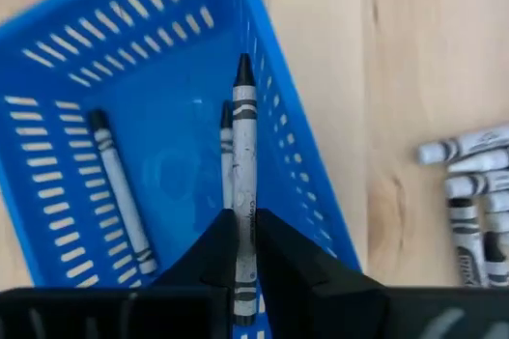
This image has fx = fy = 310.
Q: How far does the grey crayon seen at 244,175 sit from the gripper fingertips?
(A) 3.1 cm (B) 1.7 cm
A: (B)
